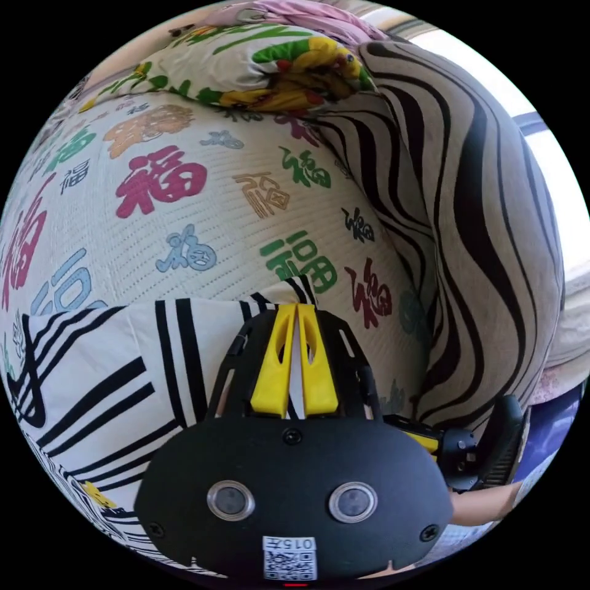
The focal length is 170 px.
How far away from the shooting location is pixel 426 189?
0.524 feet

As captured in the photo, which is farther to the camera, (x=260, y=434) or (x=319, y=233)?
(x=319, y=233)

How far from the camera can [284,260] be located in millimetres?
196

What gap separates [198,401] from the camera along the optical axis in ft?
0.396

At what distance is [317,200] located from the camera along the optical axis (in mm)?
249

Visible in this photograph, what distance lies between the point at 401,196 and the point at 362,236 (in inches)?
5.11

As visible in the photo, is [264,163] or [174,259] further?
[264,163]

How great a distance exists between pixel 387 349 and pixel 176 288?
0.303m

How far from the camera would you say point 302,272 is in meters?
0.205

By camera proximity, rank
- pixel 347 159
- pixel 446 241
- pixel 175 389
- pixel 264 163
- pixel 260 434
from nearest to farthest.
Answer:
pixel 260 434, pixel 175 389, pixel 446 241, pixel 264 163, pixel 347 159

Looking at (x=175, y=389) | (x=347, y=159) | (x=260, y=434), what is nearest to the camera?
(x=260, y=434)

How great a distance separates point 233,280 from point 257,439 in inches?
5.62

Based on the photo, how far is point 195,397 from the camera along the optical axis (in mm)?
120

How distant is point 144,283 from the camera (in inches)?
4.63

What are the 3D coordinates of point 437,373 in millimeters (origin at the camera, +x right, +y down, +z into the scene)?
(220, 113, 204)

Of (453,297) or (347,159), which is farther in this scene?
(347,159)

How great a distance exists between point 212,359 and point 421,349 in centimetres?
39.2

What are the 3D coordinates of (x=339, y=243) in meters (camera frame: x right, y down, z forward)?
(0.064, -0.088, 0.252)

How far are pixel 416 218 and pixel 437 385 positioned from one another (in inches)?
12.11

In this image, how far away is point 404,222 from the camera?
0.294m

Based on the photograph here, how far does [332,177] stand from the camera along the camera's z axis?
28.9 cm

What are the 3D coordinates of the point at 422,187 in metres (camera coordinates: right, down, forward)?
(0.169, -0.155, 0.167)

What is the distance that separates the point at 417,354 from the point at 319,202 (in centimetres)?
35.2
